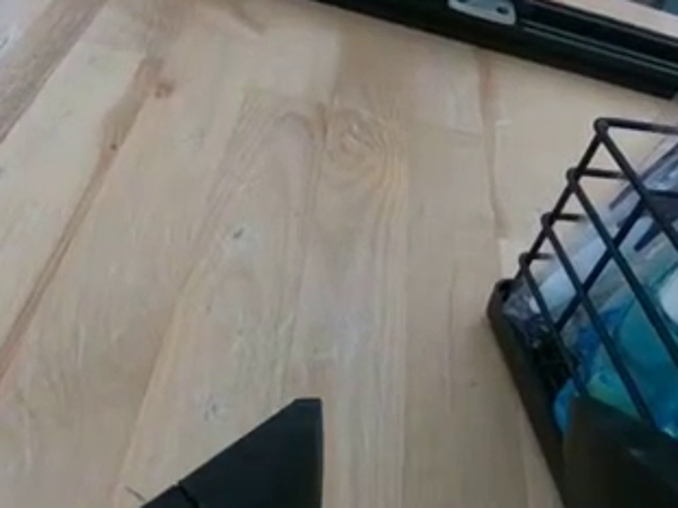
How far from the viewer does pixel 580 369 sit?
247 mm

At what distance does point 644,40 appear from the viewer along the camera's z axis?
542 mm

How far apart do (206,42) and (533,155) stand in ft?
0.668

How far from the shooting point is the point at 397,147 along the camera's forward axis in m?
0.391

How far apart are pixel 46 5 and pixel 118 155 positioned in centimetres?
14.0

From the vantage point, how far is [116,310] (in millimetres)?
267

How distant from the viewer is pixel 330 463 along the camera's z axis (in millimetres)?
239

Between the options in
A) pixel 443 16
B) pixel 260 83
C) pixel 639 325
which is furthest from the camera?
pixel 443 16

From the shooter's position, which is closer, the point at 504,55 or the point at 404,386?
the point at 404,386

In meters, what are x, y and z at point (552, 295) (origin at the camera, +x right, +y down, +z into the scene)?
(0.083, 0.016, 0.269)

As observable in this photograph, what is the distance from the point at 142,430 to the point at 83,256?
84 millimetres

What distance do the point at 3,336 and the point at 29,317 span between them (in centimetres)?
1.2

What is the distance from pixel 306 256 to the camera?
312 mm

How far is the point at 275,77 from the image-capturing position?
1.357ft

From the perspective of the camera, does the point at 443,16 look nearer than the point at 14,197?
No

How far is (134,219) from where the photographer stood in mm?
304

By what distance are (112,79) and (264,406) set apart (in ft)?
0.696

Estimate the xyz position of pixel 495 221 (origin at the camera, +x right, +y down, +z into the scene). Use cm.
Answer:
(8.2, -1.7, 36.4)

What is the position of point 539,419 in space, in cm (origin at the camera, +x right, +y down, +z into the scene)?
(7.8, 6.4, 26.4)

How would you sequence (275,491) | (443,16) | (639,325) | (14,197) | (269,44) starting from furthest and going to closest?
(443,16) > (269,44) > (14,197) > (639,325) > (275,491)

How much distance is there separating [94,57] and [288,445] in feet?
1.151

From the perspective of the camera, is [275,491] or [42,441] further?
[42,441]

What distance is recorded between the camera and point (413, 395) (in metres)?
0.268
